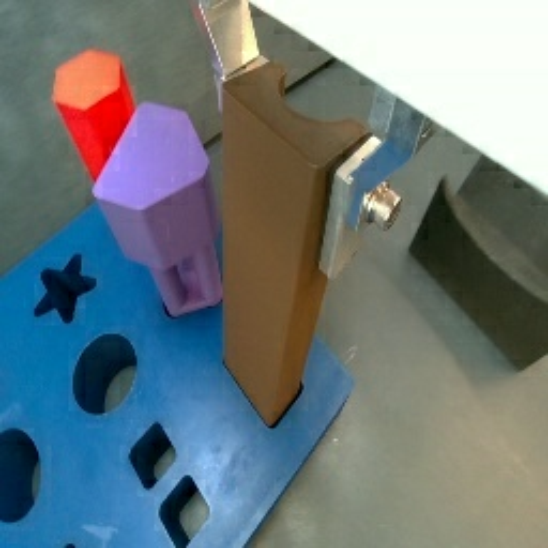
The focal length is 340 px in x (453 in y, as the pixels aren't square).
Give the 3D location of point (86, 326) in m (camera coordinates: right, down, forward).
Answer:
(-0.131, 0.027, 0.241)

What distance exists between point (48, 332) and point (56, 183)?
0.416 ft

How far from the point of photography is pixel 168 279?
0.21 m

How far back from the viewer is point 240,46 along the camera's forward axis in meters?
0.13

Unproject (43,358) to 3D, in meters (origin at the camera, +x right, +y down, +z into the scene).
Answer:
(-0.156, 0.043, 0.232)

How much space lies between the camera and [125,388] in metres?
0.27

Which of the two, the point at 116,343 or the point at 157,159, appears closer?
the point at 157,159

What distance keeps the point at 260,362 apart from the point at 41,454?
0.15 meters

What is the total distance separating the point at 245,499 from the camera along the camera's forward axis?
197mm

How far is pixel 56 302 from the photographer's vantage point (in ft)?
0.84

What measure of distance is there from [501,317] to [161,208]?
27.0cm

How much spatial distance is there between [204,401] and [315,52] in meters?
0.35

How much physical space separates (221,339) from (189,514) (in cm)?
9.7

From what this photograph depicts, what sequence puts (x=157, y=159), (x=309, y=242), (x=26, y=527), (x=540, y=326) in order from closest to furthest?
1. (x=309, y=242)
2. (x=157, y=159)
3. (x=26, y=527)
4. (x=540, y=326)

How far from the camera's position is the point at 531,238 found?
0.31 m

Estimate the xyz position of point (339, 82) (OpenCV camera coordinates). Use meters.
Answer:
(0.091, -0.185, 0.424)

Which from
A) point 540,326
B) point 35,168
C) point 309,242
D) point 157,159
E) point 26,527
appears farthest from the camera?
point 35,168

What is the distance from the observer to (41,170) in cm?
30.5

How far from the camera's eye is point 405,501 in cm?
24.1

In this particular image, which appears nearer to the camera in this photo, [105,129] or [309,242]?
[309,242]

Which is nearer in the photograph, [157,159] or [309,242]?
[309,242]

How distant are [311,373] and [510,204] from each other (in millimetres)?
244

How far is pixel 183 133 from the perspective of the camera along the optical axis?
171 millimetres
